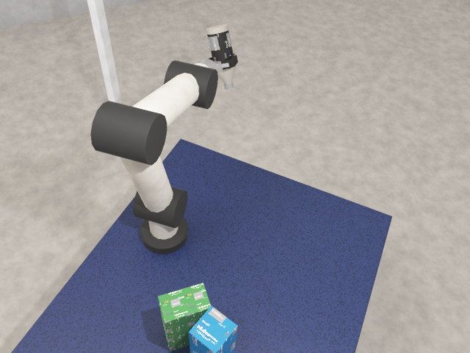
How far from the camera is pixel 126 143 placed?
2.611 ft

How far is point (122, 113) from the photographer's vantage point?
2.643ft

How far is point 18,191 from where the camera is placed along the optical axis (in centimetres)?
207.4

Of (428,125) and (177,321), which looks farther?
(428,125)

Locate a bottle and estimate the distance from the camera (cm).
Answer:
(222,51), 133.0 cm

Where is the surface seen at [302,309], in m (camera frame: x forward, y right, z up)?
(1.118, 0.170, -0.336)

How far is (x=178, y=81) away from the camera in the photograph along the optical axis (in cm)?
100.9

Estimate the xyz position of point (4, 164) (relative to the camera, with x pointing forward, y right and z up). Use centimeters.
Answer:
(218.0, -114.0, 6.0)

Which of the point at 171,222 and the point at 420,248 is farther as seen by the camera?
the point at 420,248

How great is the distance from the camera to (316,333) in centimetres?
107.9

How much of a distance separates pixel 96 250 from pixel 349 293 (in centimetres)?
68.6

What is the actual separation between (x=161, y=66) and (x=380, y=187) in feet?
4.969

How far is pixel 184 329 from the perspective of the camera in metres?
0.966

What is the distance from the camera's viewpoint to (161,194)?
1.018m

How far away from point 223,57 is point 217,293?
68.9 cm

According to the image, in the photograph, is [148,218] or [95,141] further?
[148,218]

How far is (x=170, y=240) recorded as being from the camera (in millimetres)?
1192

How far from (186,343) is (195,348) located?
0.416 feet
